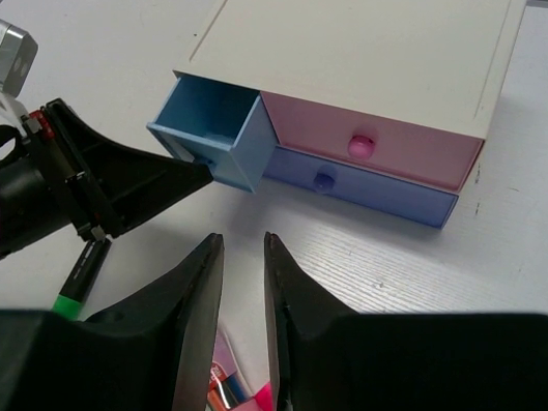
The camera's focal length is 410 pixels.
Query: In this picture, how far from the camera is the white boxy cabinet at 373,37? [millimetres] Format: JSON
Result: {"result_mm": 287}
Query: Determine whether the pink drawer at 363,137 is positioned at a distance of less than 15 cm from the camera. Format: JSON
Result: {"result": false}
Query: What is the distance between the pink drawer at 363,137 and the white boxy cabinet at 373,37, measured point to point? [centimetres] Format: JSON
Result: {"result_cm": 7.0}
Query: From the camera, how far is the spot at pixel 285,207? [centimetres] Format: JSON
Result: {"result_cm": 42.5}
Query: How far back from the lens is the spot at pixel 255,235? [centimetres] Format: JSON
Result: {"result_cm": 41.9}
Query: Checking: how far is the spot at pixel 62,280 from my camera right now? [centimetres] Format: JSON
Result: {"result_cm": 44.6}
